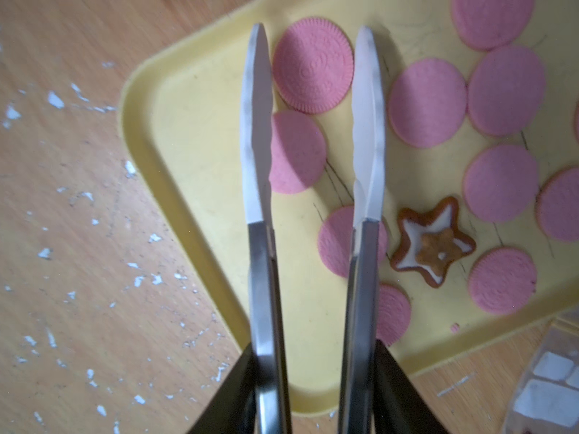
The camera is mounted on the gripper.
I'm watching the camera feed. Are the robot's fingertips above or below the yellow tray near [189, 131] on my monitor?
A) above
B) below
B)
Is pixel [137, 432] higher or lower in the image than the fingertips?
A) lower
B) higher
A)
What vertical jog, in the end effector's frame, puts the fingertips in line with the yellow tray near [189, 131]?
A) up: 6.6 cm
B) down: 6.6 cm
A)
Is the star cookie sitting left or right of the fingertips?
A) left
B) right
B)
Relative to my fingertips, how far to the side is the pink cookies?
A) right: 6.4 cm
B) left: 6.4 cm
A)
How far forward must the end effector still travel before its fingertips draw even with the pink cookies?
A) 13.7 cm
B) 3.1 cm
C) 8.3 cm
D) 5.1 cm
C)
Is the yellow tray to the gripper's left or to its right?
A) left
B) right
A)
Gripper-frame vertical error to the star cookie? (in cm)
Up: 1.6 cm.
